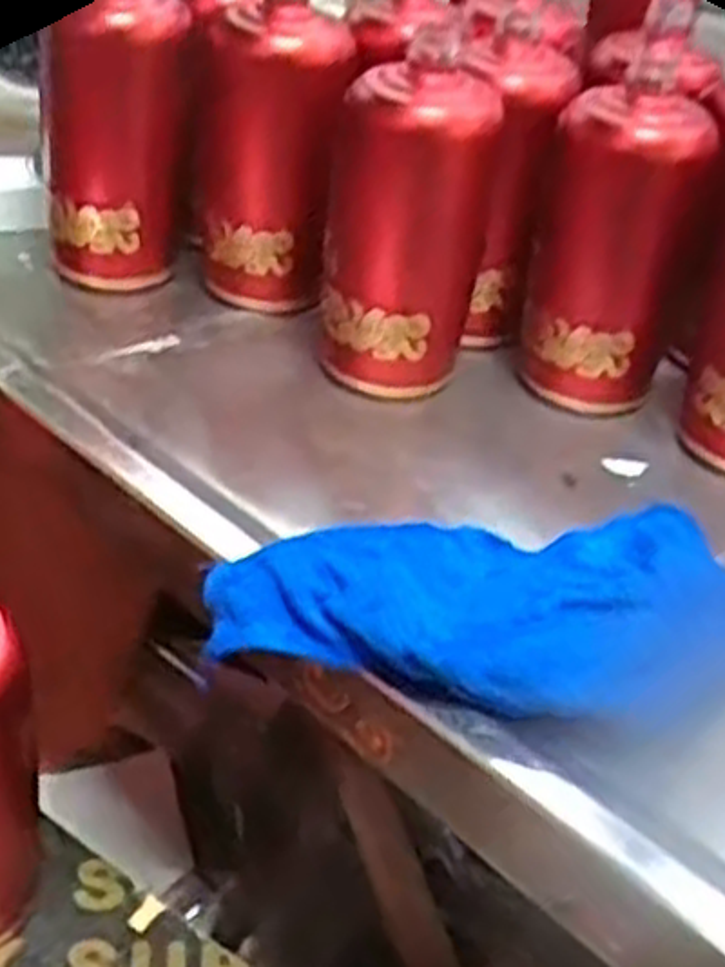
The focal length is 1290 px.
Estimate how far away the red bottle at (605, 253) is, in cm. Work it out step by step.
Opposite edges: (650, 49), (577, 413)
True size ≈ 19.8 cm
Size in pixels = sqrt((650 - 577)^2 + (413 - 49)^2) = 371 px
Distance = focal length * true size / size in pixels = 1290 * 19.8 / 371 = 68.8 cm
